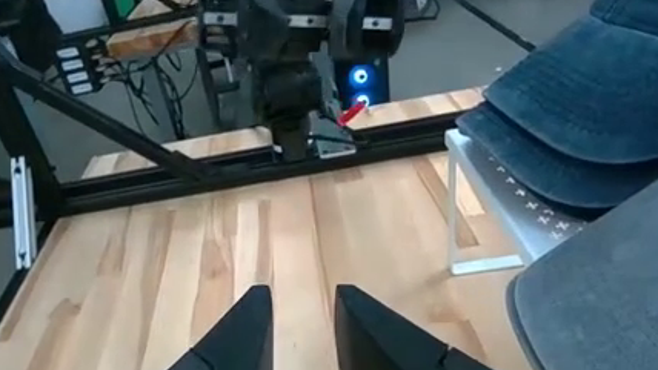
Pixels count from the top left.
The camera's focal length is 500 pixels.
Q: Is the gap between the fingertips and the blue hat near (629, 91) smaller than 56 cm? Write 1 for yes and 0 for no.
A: 1
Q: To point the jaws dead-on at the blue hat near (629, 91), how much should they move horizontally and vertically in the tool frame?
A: right: 17.9 cm, then up: 3.1 cm
